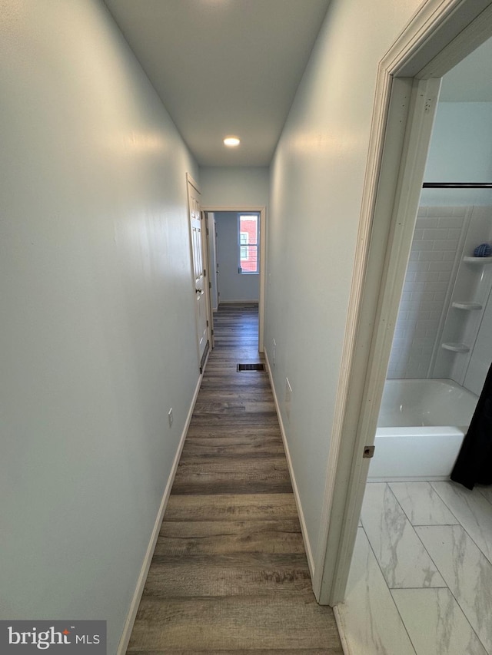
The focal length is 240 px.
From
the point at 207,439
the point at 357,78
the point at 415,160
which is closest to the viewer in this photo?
the point at 415,160

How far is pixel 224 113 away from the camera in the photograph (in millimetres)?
1822

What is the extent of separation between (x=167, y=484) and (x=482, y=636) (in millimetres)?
1705

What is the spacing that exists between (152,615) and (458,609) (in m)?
1.43

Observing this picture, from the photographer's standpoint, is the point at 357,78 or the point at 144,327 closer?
the point at 357,78

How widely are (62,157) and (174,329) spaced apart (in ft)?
4.31

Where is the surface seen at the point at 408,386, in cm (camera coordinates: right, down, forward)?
(157, 57, 236)

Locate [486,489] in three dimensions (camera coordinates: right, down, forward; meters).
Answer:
(1.67, 1.13, 1.70)

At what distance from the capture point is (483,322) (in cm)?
207

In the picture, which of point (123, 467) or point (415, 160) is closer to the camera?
point (415, 160)

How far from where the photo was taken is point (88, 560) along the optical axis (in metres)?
0.83

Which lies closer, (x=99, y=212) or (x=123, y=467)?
(x=99, y=212)

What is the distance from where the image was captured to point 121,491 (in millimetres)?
1064

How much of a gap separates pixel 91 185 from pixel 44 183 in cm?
23

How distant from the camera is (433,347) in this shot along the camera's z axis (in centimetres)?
229

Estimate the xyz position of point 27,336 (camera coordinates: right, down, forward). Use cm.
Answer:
(-54, 2, 60)

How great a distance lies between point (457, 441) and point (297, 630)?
4.83 feet

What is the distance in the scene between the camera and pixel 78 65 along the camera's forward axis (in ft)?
2.64

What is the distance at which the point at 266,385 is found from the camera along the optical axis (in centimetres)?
304

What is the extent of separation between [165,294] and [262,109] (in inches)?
59.5

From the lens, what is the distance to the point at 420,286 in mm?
2176

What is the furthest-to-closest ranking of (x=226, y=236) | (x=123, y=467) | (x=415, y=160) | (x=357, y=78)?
1. (x=226, y=236)
2. (x=123, y=467)
3. (x=357, y=78)
4. (x=415, y=160)

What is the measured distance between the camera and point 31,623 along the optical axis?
2.04ft
